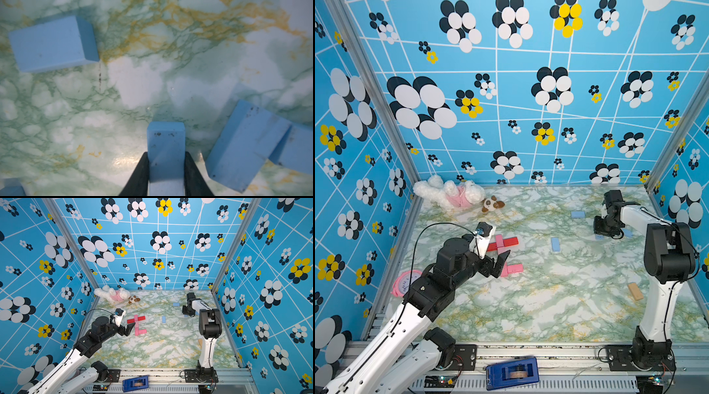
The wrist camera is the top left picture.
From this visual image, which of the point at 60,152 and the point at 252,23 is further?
the point at 60,152

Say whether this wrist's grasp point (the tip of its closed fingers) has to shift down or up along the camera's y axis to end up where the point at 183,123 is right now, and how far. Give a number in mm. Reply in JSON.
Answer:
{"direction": "up", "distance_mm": 30}

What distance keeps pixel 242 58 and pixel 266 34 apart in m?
0.02

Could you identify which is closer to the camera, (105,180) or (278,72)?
(278,72)

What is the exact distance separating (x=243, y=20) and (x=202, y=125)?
0.08 meters

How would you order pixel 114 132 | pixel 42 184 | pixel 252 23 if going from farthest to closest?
pixel 42 184 > pixel 114 132 > pixel 252 23

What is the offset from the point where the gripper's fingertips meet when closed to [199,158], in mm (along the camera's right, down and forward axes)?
(32, 2, 2)

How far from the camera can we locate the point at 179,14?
0.08m

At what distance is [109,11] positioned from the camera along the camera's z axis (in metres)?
0.09

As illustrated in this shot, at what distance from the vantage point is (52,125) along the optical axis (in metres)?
0.11

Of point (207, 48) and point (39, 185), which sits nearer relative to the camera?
point (207, 48)

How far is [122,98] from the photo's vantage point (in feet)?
0.32

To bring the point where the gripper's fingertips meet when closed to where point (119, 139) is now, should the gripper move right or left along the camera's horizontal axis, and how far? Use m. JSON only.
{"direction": "left", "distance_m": 0.041}

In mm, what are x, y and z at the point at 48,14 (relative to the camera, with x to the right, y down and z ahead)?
(-96, -63, 91)

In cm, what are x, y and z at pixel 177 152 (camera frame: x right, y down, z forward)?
(1.1, 3.7, 7.7)

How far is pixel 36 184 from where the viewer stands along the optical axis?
0.407 ft

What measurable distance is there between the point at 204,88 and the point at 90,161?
129 millimetres

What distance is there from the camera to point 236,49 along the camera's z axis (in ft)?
0.27

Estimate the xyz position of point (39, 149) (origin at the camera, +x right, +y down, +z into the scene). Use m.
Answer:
(-0.131, 0.053, 0.116)

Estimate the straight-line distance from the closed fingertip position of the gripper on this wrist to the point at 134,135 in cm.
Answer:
3.1

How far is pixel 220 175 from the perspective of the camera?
0.08 metres

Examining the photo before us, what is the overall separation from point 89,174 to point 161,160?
3.52 inches

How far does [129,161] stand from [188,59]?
102mm

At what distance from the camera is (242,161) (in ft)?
0.26

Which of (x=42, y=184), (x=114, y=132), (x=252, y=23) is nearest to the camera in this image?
(x=252, y=23)

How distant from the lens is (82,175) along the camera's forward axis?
115mm

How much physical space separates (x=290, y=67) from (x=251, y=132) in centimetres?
5.4
